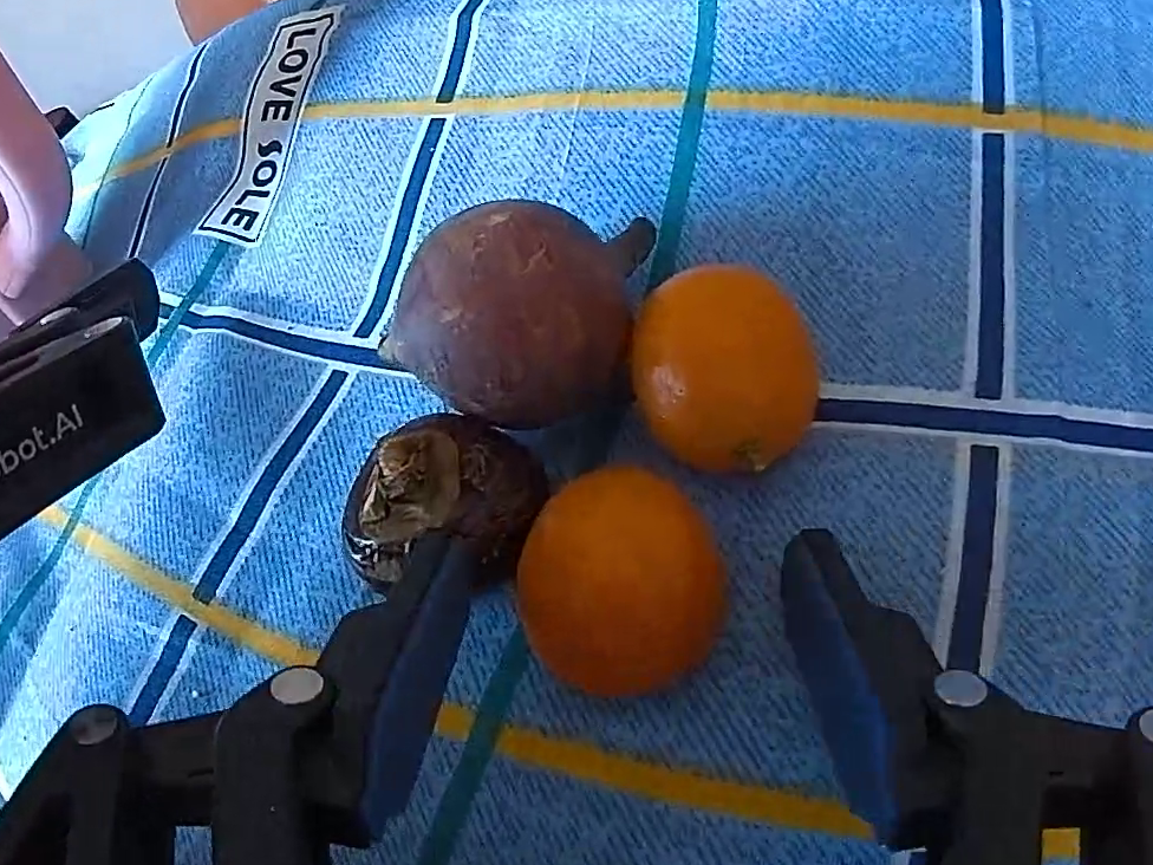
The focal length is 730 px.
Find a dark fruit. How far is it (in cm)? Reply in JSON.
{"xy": [510, 324], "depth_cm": 12.3}
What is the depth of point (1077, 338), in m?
0.135
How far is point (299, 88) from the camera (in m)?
0.234
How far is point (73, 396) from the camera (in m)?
0.089
